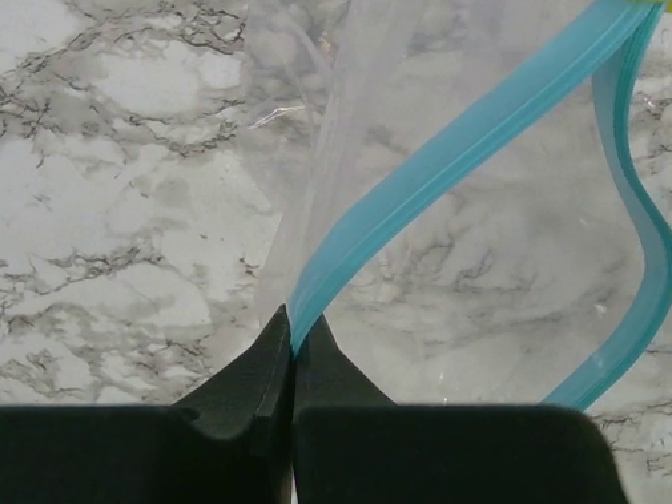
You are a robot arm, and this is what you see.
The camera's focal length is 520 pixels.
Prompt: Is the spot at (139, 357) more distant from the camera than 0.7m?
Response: no

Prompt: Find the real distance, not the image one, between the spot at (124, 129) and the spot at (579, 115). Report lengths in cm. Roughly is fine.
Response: Around 31cm, point to point.

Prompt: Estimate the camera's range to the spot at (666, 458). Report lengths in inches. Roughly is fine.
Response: The camera is 13in from the spot at (666, 458).

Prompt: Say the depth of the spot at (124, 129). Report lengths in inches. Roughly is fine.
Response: Depth: 15in.

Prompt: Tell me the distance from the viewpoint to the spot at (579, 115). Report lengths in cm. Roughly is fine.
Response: About 31cm.

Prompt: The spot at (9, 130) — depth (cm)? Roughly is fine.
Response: 39cm, roughly.

